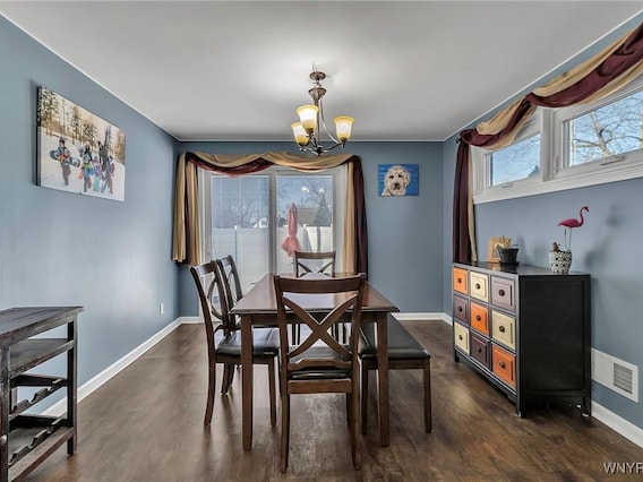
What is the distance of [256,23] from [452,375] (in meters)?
2.93

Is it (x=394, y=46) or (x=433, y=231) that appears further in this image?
(x=433, y=231)

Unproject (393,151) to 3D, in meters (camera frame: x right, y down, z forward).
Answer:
(0.94, -1.19, 4.80)

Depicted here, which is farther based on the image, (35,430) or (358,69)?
(358,69)

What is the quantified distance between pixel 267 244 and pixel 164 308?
148 centimetres

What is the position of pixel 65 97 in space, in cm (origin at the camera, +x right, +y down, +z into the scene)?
(-174, -97, 239)

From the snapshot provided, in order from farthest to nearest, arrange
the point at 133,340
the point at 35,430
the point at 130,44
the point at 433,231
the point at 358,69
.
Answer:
the point at 433,231
the point at 133,340
the point at 358,69
the point at 130,44
the point at 35,430

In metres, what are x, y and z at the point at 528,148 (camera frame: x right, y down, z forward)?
(1.82, -0.82, 3.25)

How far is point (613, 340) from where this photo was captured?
7.36 feet

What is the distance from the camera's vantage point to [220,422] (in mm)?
2244

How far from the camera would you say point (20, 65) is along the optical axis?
2.04 m

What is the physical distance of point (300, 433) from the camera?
2130 millimetres

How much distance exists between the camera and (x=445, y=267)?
15.7ft

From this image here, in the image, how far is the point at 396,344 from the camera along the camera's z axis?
2.19 metres

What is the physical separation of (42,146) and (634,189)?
3.50 metres

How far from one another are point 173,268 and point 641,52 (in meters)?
4.58

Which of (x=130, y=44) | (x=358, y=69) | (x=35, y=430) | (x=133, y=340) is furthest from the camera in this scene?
(x=133, y=340)

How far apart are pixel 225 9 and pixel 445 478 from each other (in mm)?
2622

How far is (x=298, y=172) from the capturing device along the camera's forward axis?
4789mm

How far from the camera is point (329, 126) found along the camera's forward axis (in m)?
4.04

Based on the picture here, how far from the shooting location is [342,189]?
4.83 metres

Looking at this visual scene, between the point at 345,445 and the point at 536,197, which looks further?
the point at 536,197

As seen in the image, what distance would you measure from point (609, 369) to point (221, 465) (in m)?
2.33
